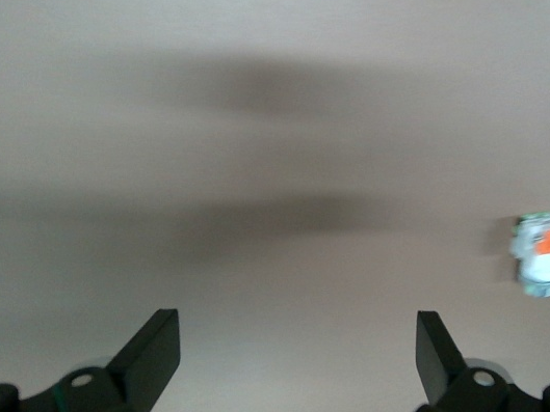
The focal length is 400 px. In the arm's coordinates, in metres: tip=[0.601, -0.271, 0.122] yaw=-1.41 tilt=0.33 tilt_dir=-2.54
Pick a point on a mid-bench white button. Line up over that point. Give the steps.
Mid-bench white button: pixel (544, 250)
Going straight down, the gripper lands at: (281, 188)
Gap right in the image ≈ 0.192 m
Gap up in the image ≈ -0.055 m
Image right, in the arm's axes = (cos(yaw), sin(yaw)) = (cos(-1.41), sin(-1.41)) = (0.160, -0.987)
Image up, in the arm's axes = (-sin(yaw), cos(yaw)) = (0.987, 0.160)
Move = gap right × image right + gap up × image up = 0.192 × (0.160, -0.987) + (-0.055) × (0.987, 0.160) = (-0.024, -0.198) m
New position = tip + move = (0.601, -0.271) + (-0.024, -0.198) = (0.577, -0.469) m
Distance to move = √((-0.024)² + (-0.198)²) = 0.199 m
Lined up before moving (within 0.02 m)? 0.199 ≥ 0.02, so no
